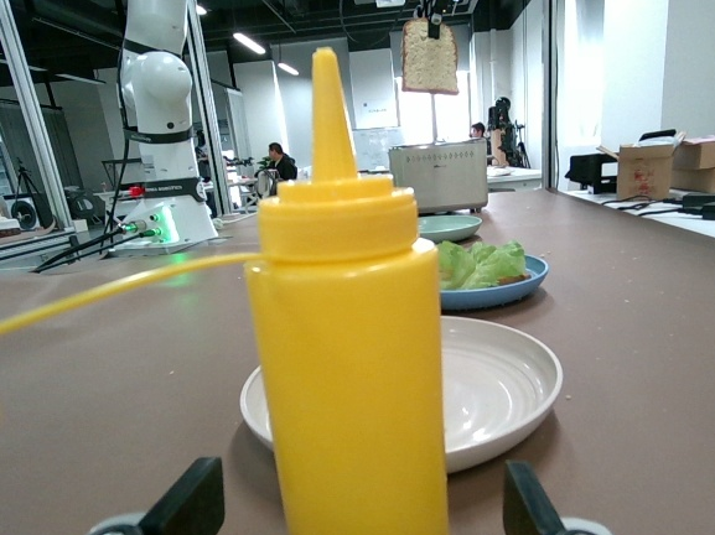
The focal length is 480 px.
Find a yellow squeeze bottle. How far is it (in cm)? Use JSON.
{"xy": [342, 285], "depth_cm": 9.7}
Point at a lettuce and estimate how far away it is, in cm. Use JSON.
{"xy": [477, 266], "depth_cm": 52.5}
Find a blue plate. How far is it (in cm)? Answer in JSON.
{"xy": [497, 295], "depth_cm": 46.7}
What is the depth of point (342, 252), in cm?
9.6
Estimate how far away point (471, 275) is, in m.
0.509
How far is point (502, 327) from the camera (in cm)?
35.6
